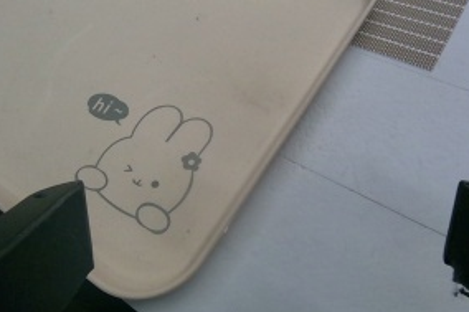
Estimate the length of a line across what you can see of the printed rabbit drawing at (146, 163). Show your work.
Real size ≈ 7.0 cm
Endpoints: (116, 209), (181, 111)
Size in the image = √((181 − 116)² + (209 − 111)²) = 118 px
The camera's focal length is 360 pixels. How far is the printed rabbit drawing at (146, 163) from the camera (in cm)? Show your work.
Distance = focal length × real size ÷ size in the image = 360 × 7.0 ÷ 118 = 21.4 cm
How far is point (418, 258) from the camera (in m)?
0.168
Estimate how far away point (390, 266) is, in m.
0.168
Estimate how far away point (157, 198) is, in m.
0.196
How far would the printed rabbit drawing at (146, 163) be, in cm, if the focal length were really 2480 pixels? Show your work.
Distance = focal length × real size ÷ size in the image = 2480 × 7.0 ÷ 118 = 147.1 cm
